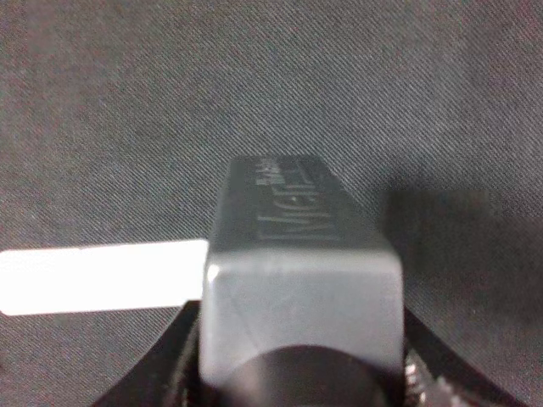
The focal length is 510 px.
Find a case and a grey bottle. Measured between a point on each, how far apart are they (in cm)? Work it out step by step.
Case: at (293, 297), depth ~ 9.3 cm
Grey bottle: at (301, 255), depth ~ 9.4 cm
Offset across the image ~ 0.8 cm
Depth offset = 9.4 - 9.3 = 0.1 cm
Straight-line distance = sqrt(offset across the image**2 + depth offset**2) = sqrt(0.8**2 + 0.1**2) = 0.8 cm
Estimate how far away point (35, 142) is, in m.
0.291
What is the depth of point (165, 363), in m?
0.091
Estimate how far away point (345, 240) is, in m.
0.101
